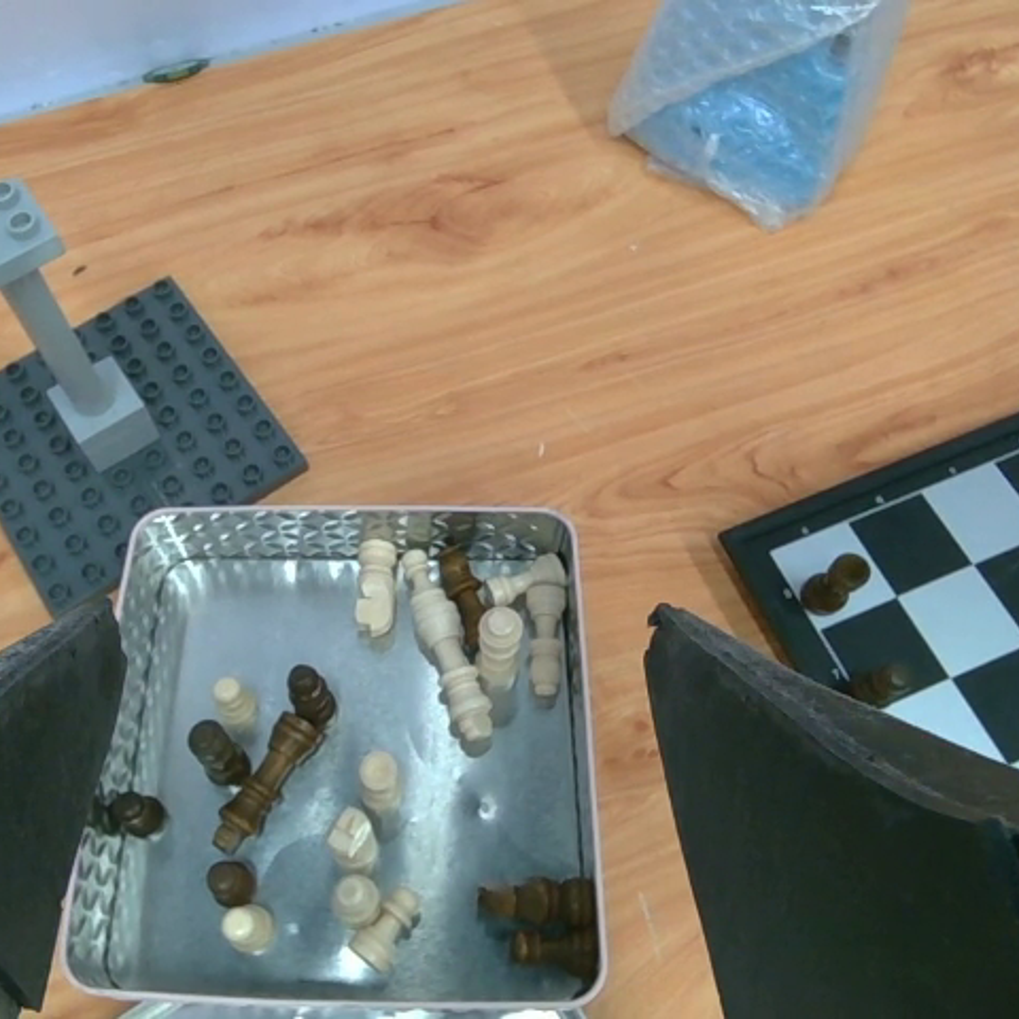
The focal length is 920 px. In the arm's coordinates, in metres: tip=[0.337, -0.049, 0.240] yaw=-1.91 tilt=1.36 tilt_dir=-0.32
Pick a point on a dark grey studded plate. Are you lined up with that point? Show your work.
Dark grey studded plate: at (221, 461)
Spot straight below the gripper: (430, 825)
Offset right in the image ≈ -0.092 m
Offset up in the image ≈ 0.154 m
Image right, in the arm's axes = (cos(yaw), sin(yaw)) = (cos(-1.91), sin(-1.91)) = (-0.333, -0.943)
Image up, in the arm's axes = (-sin(yaw), cos(yaw)) = (0.943, -0.333)
Move = offset right × image right + offset up × image up = -0.092 × (-0.333, -0.943) + 0.154 × (0.943, -0.333) = (0.176, 0.035) m
New position = tip + move = (0.337, -0.049) + (0.176, 0.035) = (0.513, -0.014) m
Length of the move = √(0.176² + 0.035²) = 0.179 m
Lined up (within 0.02 m)? 0.179 ≥ 0.02, so no
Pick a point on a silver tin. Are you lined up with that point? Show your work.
Silver tin: at (240, 574)
Spot straight below the gripper: (430, 825)
Offset right in the image ≈ -0.080 m
Offset up in the image ≈ 0.103 m
Image right, in the arm's axes = (cos(yaw), sin(yaw)) = (cos(-1.91), sin(-1.91)) = (-0.333, -0.943)
Image up, in the arm's axes = (-sin(yaw), cos(yaw)) = (0.943, -0.333)
Move = offset right × image right + offset up × image up = -0.080 × (-0.333, -0.943) + 0.103 × (0.943, -0.333) = (0.124, 0.041) m
New position = tip + move = (0.337, -0.049) + (0.124, 0.041) = (0.461, -0.008) m
Length of the move = √(0.124² + 0.041²) = 0.131 m
Lined up (within 0.02 m)? 0.131 ≥ 0.02, so no
